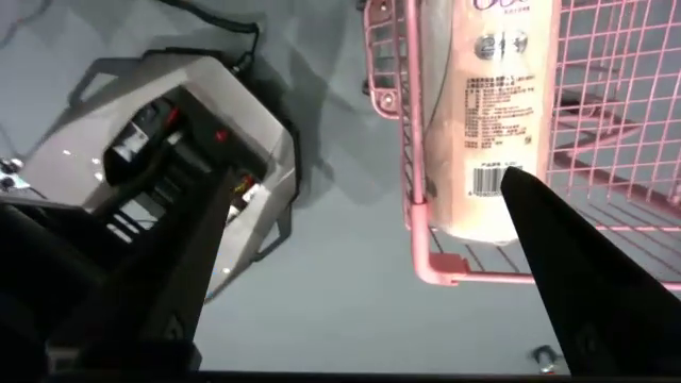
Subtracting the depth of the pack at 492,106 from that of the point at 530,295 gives 956 mm.
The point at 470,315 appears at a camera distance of 1208 mm.
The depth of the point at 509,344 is 1264 mm.
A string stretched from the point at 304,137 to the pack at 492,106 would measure 800 mm.
